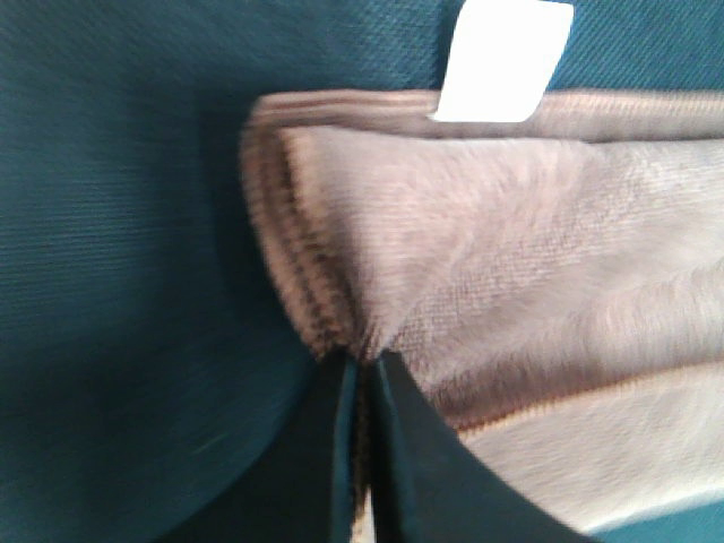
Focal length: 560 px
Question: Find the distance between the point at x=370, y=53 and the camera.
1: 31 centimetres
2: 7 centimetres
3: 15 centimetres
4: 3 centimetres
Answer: 3

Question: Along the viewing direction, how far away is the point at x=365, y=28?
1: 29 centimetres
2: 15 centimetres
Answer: 2

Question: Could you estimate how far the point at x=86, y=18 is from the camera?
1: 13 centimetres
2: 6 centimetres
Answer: 1

